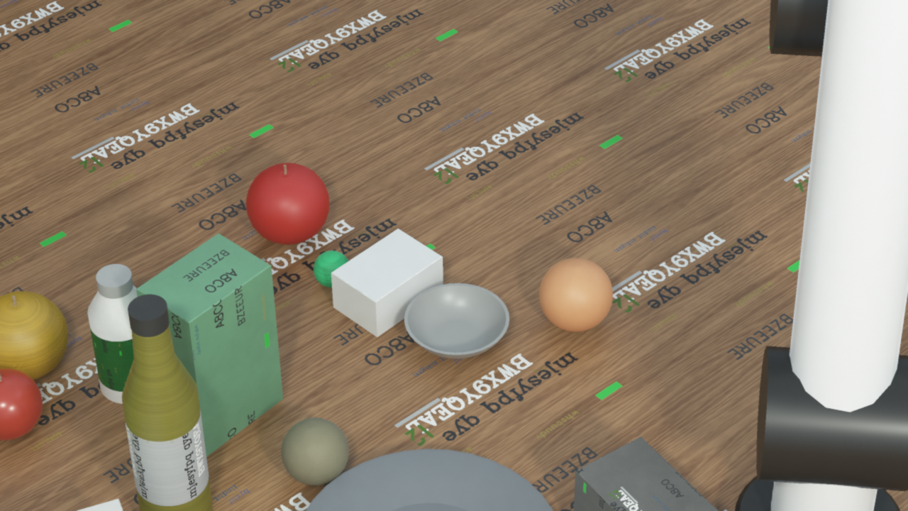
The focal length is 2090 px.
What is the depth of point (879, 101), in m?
1.431
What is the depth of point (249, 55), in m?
2.233
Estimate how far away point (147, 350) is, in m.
1.602
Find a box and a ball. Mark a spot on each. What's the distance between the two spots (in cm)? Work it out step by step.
Box: at (223, 333), depth ≈ 173.0 cm
Ball: at (328, 266), depth ≈ 192.9 cm
Difference across the image ≈ 9.2 cm
Depth difference = 192.9 - 173.0 = 19.9 cm
Distance = √(difference across the image² + depth difference²) = √(9.2² + 19.9²) = 21.9 cm
